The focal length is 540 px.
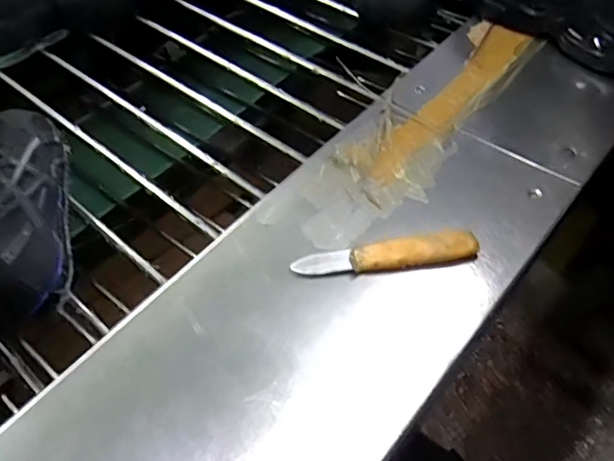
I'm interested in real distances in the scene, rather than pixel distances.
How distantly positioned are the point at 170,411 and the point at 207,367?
4.2 cm

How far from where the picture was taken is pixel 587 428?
1.08 metres

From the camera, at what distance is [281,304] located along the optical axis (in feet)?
1.51

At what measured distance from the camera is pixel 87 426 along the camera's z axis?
40.5cm

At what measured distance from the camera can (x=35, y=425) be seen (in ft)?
1.33

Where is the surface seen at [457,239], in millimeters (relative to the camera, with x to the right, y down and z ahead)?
(132, 8, 471)

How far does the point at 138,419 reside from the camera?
40.5 centimetres

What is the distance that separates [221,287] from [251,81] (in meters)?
0.34

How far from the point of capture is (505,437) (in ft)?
3.50

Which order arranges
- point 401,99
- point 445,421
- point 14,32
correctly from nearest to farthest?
point 401,99 → point 14,32 → point 445,421

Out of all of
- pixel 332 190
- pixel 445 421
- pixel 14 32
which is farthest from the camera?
pixel 445 421

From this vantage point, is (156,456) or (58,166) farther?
(58,166)

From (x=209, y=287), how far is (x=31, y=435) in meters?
0.17

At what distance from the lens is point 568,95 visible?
0.66 meters

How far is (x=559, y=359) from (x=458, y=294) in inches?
33.36

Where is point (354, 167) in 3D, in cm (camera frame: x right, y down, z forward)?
(4.9, -6.5, 55.6)

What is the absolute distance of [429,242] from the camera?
18.47 inches

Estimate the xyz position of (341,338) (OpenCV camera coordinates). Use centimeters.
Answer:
(2.8, 8.8, 44.0)

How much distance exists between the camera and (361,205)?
521mm

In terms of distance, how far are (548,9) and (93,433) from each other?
643 mm

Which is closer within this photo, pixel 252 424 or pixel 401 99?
pixel 252 424

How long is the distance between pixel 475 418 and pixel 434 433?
9.5 cm

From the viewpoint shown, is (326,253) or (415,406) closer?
(415,406)
